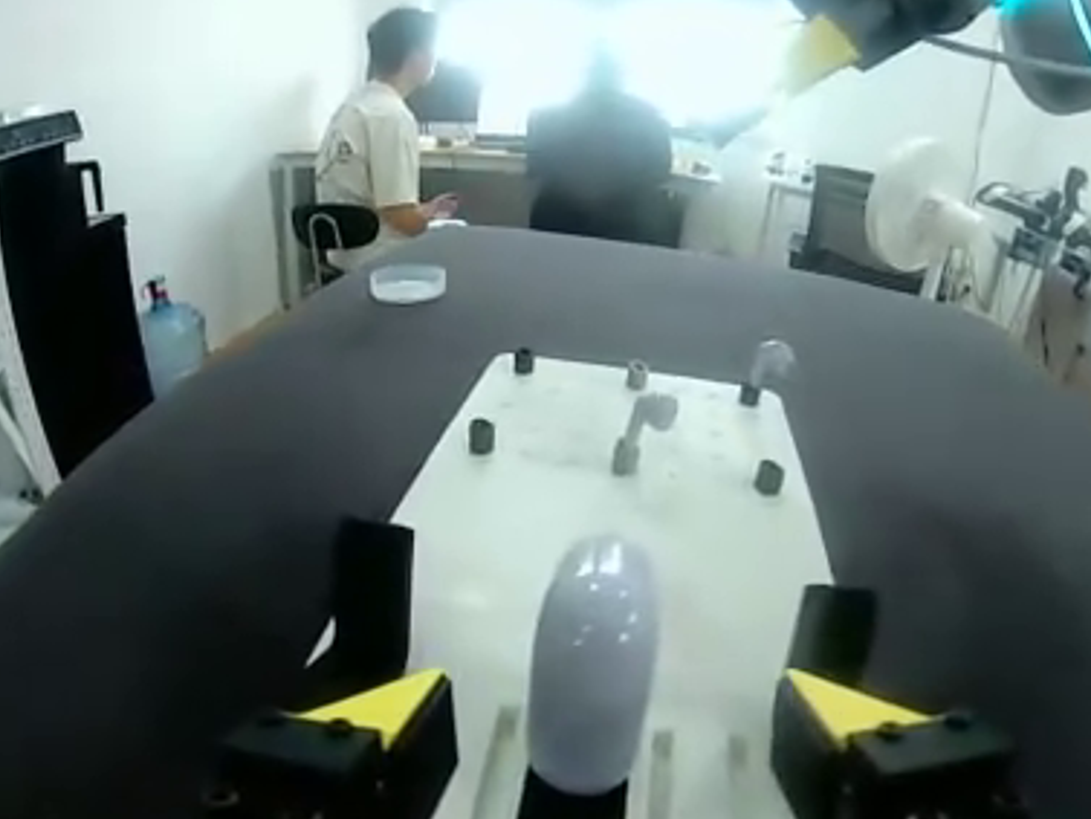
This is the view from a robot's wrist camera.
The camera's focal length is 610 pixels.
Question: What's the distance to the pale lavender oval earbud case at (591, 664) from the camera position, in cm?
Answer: Roughly 10.2 centimeters.

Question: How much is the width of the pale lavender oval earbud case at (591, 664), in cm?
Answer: Probably around 2.2 centimeters.

